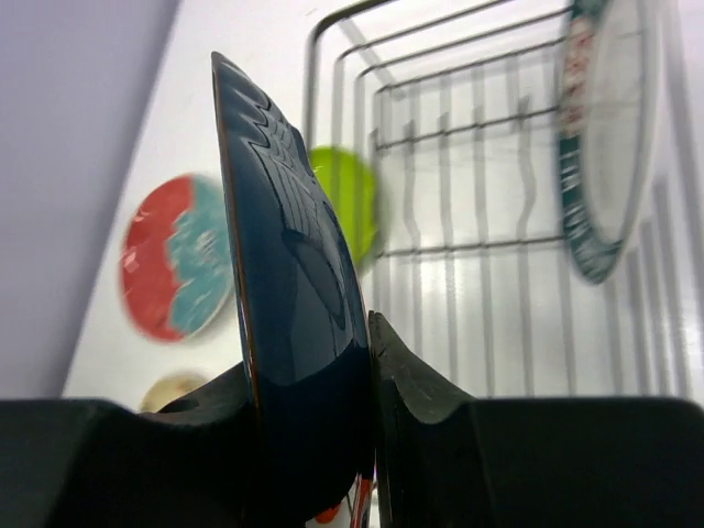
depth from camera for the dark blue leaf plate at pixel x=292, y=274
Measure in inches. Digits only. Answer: 3.9
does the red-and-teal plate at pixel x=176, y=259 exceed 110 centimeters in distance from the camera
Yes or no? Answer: No
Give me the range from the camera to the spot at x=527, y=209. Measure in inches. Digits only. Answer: 14.5
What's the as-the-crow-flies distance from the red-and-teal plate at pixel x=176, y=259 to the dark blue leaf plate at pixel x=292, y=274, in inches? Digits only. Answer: 19.9
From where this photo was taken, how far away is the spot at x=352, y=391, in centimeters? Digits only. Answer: 10.9
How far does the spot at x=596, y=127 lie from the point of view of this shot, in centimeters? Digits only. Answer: 30.1
